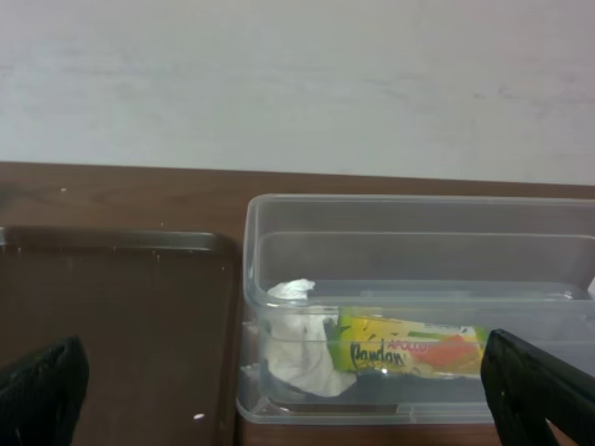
Q: Distance of the surface at (42,364) from the lens?
A: 3.0 in
Q: Let me know how far beyond the surface at (127,39) the surface at (345,138) sits along the viewing direction.
A: 3.4 in
Q: The surface at (469,108) — depth?
A: 23.4 in
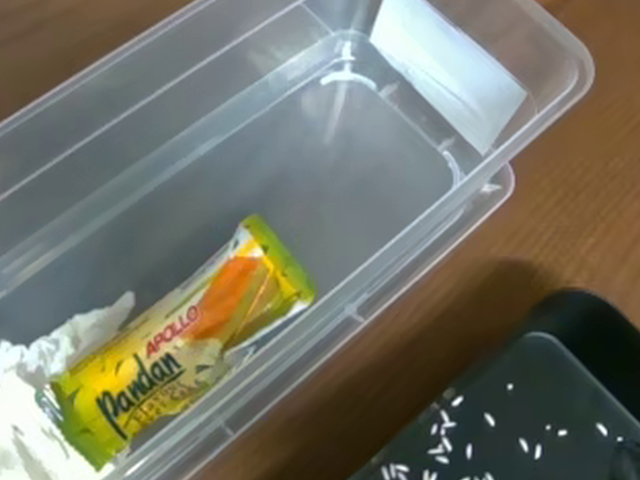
Q: Distance of the surface at (589,27) from the lens?
A: 17.2 in
Q: The surface at (62,409) — depth?
A: 10.6 in
